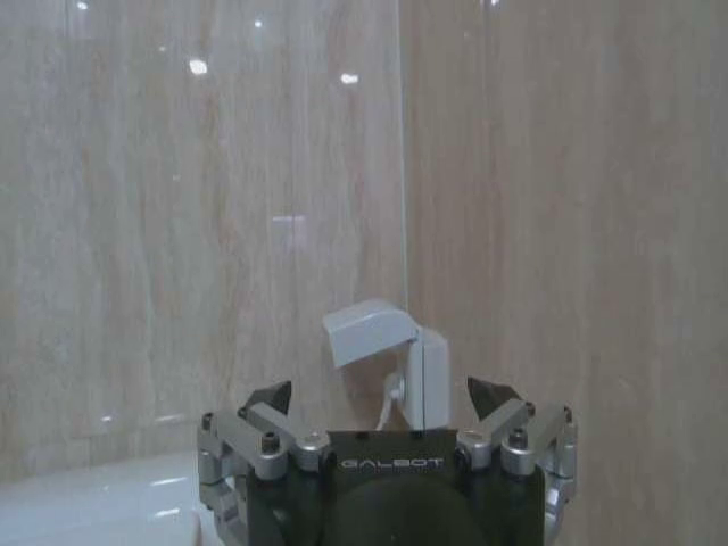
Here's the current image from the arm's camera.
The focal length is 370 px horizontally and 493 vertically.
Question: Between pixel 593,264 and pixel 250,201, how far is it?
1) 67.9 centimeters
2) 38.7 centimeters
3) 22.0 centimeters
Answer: 2

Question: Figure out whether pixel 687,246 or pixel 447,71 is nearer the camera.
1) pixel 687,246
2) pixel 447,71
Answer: 1

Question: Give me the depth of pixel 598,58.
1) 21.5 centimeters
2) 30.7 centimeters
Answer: 1

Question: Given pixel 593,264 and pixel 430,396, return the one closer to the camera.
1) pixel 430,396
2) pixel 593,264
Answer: 2

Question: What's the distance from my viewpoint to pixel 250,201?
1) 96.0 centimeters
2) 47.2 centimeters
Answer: 2

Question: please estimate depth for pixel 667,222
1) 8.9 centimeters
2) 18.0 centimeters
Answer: 2

